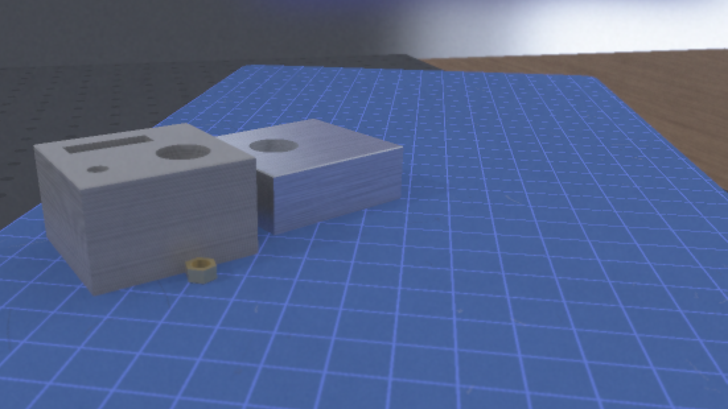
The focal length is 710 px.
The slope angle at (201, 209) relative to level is 90°.
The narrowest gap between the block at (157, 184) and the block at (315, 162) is 0.4 inches.
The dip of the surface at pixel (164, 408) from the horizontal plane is 0°.
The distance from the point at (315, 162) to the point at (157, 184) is 2.9 inches.
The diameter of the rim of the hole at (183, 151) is 0.8 inches.
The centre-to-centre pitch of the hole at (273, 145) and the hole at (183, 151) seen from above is 2.4 inches.
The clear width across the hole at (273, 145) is 0.8 inches.
